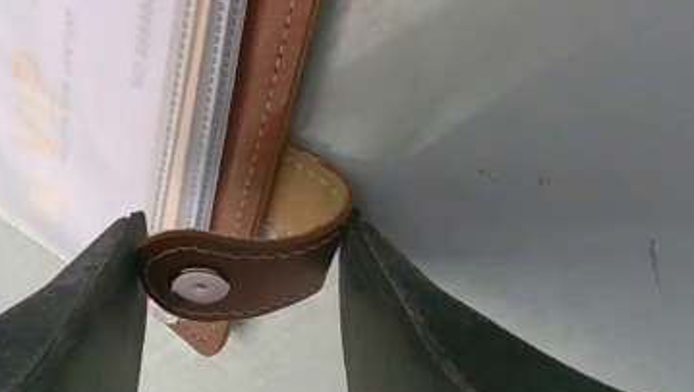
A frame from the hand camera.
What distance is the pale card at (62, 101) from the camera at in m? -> 0.155 meters
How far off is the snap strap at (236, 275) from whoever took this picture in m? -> 0.134 meters
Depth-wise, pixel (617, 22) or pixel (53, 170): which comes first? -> Pixel (617, 22)
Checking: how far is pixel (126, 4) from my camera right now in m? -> 0.132 meters
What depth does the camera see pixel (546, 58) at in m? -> 0.117 meters
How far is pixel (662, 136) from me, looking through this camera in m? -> 0.116 meters
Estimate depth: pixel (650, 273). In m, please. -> 0.129 meters
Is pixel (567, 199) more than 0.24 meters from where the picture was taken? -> No
